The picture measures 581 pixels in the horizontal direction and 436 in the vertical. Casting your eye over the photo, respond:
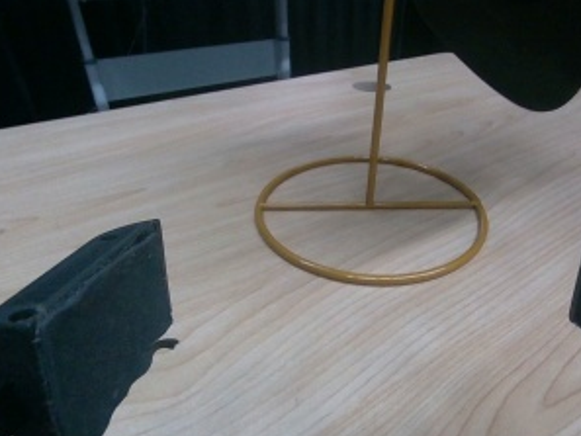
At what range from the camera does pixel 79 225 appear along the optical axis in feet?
0.97

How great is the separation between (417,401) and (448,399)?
13 millimetres

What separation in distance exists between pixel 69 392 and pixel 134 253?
0.082ft

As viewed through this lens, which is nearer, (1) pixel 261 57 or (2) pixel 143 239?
(2) pixel 143 239

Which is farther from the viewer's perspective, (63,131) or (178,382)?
(63,131)

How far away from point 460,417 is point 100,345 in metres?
0.15

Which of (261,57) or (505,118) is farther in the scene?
(261,57)

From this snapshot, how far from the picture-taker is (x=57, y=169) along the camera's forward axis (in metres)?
0.37

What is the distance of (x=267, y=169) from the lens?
357mm

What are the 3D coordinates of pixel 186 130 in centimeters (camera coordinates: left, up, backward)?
(10.2, 8.7, -43.5)

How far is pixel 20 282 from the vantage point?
251 millimetres

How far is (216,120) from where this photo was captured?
0.45 metres

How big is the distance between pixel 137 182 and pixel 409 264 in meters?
0.22

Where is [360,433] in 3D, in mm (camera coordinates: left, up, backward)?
(-28, -85, -163)

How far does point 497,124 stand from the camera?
431 millimetres

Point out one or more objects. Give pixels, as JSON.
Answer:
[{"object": "thin golden wire stand", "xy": [370, 219]}]

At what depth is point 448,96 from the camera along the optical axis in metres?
0.51

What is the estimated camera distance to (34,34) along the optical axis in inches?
58.02
